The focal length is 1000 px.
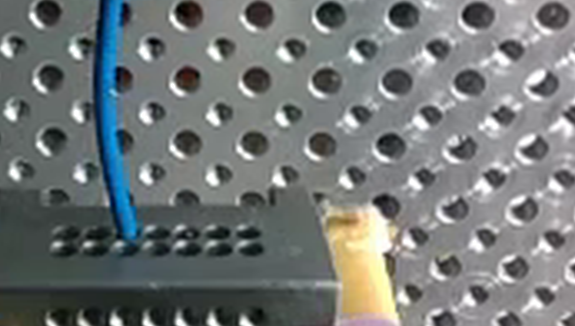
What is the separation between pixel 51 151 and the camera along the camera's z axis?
297mm

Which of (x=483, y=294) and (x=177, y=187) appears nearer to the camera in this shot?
(x=177, y=187)

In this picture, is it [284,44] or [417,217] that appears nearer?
[284,44]

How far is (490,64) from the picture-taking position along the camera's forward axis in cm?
29.2

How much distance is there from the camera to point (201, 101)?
291 mm

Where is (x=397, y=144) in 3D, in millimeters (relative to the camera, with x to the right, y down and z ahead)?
(32, -6, 304)

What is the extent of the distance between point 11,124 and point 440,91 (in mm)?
125

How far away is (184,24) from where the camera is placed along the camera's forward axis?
0.28 metres

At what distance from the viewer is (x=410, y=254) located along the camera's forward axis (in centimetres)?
31.7

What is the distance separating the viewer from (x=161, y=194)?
304 millimetres

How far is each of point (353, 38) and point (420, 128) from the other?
0.113 ft

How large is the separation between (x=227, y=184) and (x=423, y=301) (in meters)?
0.07

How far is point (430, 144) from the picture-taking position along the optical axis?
302 mm

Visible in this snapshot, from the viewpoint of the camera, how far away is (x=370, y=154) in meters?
0.30

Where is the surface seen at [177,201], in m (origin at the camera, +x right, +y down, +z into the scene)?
(-0.034, 0.012, 0.310)

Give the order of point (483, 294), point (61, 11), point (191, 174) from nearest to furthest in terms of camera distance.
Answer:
point (61, 11) → point (191, 174) → point (483, 294)
